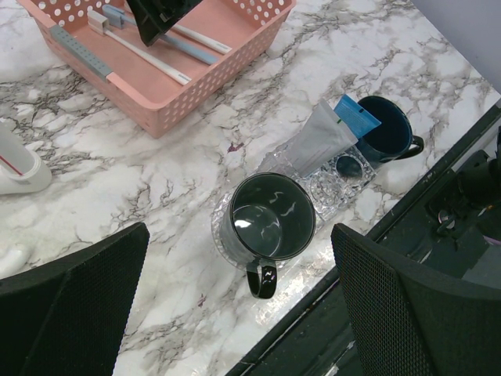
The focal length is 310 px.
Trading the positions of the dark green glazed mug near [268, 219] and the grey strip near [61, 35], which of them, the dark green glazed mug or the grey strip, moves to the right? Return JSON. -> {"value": "the grey strip"}
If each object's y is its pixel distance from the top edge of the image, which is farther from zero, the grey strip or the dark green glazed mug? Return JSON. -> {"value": "the dark green glazed mug"}
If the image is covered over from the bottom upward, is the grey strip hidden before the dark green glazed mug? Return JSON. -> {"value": "no"}
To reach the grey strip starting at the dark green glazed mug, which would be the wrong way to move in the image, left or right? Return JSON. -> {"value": "right"}
